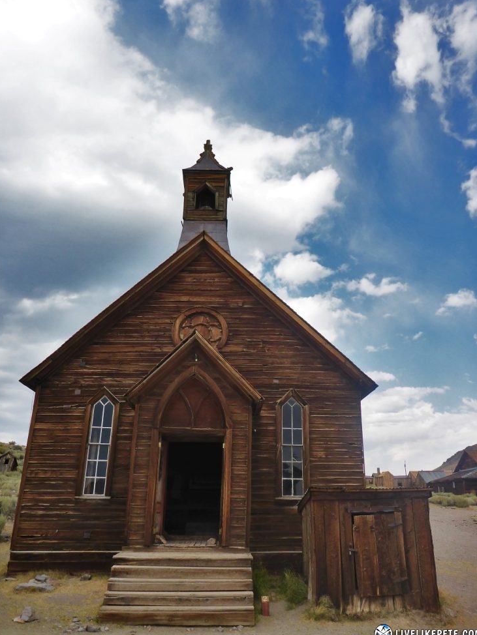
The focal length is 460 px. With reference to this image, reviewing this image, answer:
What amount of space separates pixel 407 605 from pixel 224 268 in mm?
9029

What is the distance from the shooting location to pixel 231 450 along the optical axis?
9.92 metres

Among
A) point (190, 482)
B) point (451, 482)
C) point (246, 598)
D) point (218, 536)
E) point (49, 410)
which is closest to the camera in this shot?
point (246, 598)

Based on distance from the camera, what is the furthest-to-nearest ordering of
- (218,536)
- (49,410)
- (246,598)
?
(49,410), (218,536), (246,598)

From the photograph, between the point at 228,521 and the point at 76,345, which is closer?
the point at 228,521

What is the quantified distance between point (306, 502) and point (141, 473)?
3.44 metres

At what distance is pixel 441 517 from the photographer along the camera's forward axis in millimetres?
26772

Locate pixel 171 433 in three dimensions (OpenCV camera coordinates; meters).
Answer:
(-1.47, 2.57, 10.20)

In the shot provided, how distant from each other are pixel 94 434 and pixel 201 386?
346cm

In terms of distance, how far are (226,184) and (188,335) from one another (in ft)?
22.8

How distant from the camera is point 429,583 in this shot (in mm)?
8372

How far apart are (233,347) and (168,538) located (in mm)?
4911

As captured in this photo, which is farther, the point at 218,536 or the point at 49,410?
the point at 49,410

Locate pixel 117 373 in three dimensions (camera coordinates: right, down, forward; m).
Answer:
(-3.22, 1.49, 12.20)

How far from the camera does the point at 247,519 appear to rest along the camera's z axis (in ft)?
31.5

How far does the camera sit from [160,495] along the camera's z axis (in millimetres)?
10107

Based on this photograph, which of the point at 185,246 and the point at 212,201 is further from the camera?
the point at 212,201

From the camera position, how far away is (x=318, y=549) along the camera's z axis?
8.41m

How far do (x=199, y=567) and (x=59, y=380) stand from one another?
238 inches

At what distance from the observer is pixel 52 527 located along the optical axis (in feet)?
36.3

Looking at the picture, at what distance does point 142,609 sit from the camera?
309 inches

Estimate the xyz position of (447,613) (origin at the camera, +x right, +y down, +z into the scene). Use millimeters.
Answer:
(3732, 5286, 8285)

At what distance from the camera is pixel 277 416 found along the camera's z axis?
471 inches
